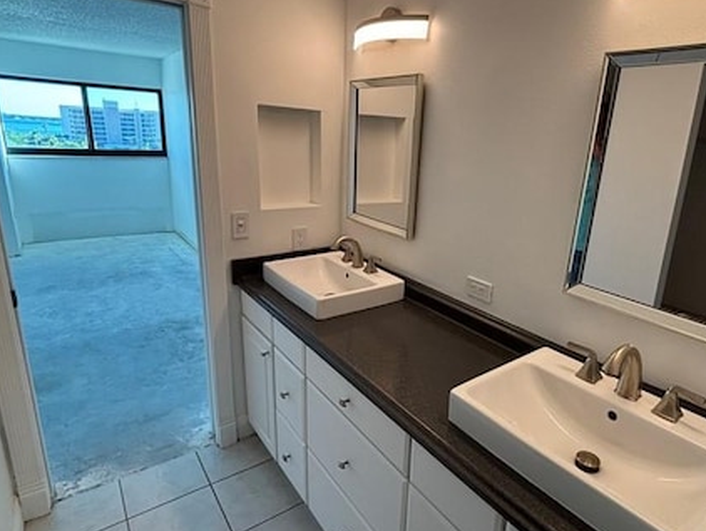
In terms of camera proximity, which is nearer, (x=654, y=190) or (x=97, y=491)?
(x=654, y=190)

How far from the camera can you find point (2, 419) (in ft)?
5.91

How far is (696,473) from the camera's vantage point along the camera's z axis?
852mm

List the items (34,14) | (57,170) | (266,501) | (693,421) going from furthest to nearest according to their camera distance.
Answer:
(57,170) → (34,14) → (266,501) → (693,421)

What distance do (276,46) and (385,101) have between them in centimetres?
55

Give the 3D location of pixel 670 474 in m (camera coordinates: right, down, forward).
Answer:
(0.72, 0.47, 0.90)

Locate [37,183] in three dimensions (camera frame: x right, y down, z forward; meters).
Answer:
(-4.08, -1.10, 6.03)

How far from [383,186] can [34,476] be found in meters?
1.90

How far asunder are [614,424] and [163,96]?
704cm

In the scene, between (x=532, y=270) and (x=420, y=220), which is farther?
(x=420, y=220)

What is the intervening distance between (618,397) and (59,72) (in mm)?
7102

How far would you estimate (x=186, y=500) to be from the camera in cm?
200

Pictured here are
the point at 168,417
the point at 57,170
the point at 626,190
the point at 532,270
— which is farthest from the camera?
the point at 57,170

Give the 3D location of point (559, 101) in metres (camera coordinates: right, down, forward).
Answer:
(0.63, -0.50, 1.21)

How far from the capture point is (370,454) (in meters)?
1.28

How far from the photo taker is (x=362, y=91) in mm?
2018

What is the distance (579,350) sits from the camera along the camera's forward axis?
3.95 feet

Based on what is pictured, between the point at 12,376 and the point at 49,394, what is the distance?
118cm

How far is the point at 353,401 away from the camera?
134cm

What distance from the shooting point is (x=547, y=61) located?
1.22 m

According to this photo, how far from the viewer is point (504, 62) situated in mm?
1344

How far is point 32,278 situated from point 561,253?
532 centimetres

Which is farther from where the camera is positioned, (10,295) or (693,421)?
(10,295)
